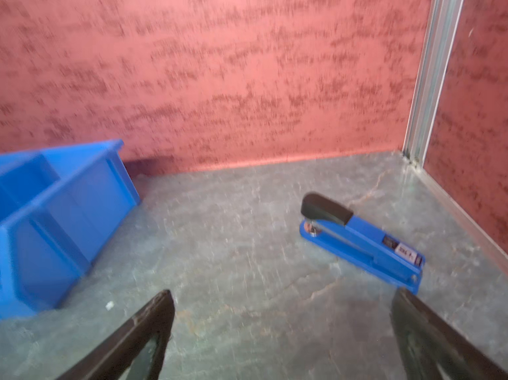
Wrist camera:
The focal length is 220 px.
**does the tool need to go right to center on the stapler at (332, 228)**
yes

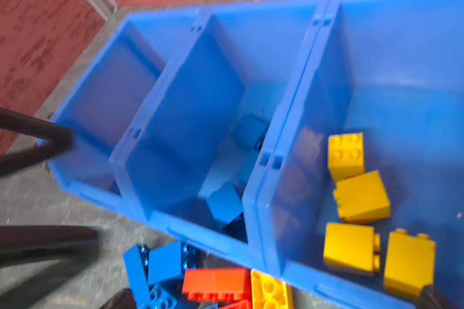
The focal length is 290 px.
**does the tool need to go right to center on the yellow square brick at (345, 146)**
yes

